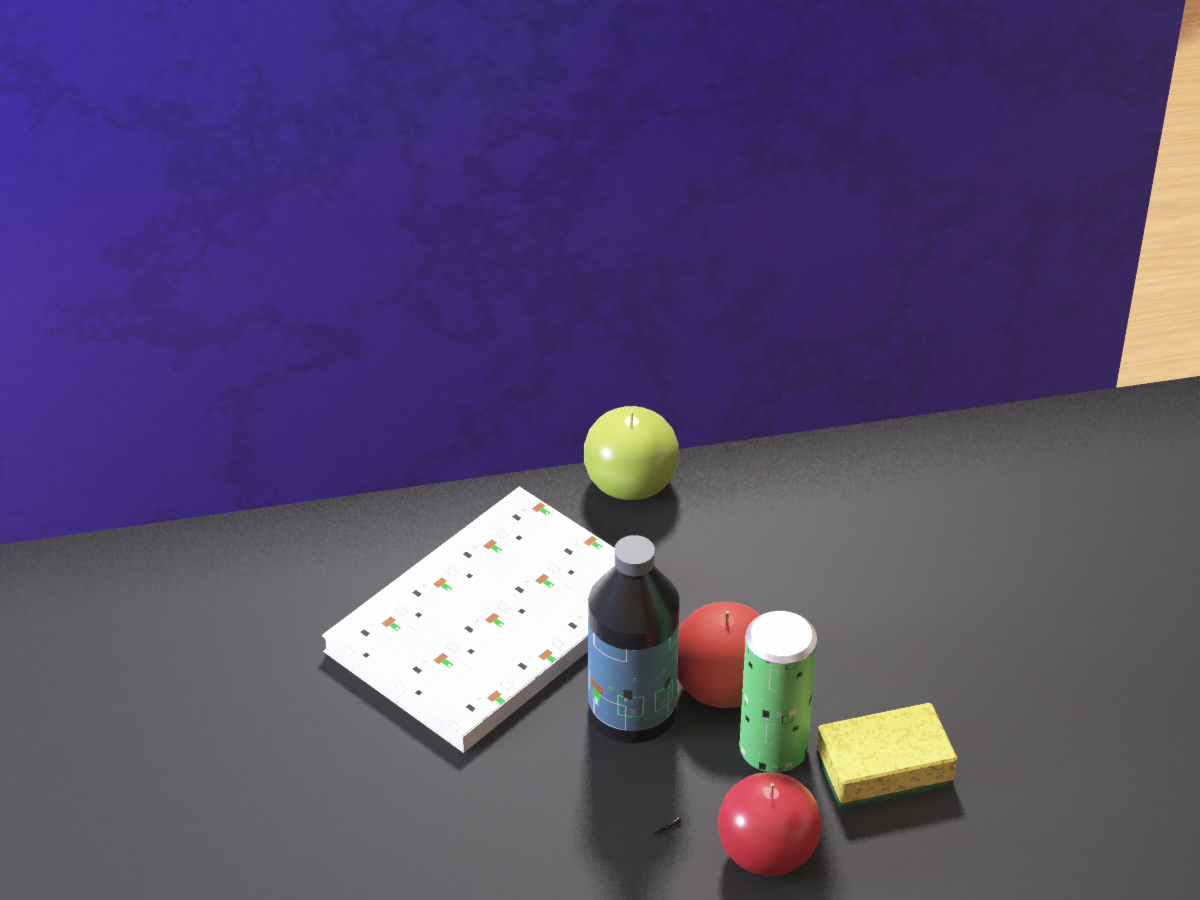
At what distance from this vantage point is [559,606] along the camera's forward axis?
219.8 centimetres

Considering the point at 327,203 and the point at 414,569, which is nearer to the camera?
the point at 414,569

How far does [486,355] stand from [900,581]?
22.03 inches

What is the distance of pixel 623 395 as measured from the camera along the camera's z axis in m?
2.700

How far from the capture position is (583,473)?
7.673 ft

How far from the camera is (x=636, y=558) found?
201.3 centimetres

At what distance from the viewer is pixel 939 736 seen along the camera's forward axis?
6.832 ft

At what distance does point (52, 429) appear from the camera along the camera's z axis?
8.461 feet

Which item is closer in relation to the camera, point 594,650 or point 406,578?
point 594,650

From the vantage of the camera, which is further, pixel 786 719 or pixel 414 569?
pixel 414 569

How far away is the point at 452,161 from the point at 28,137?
0.377m

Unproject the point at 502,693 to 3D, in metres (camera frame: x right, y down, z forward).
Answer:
(-0.077, 0.191, 2.130)

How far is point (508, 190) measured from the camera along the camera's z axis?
2.494 m

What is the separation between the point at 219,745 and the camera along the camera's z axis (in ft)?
6.946

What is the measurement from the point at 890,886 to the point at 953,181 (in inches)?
32.59

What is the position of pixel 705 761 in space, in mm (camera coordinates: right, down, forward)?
(82, 242, 2106)

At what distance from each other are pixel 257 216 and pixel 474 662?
52.9cm
